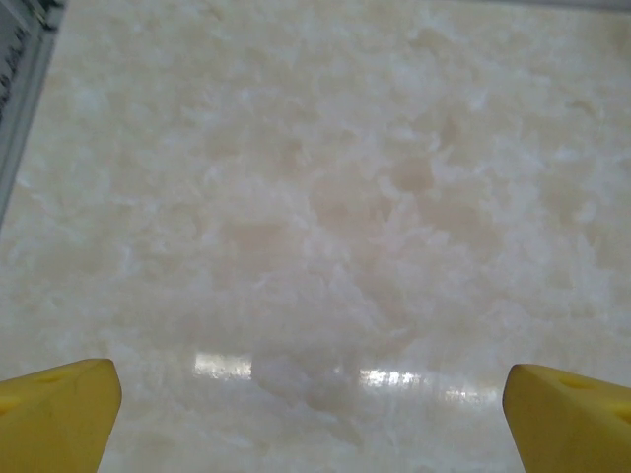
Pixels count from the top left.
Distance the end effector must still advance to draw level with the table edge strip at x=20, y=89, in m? ~0.331 meters
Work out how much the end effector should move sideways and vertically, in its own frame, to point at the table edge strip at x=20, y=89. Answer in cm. left by 28.6 centimeters, then up by 4.0 centimeters
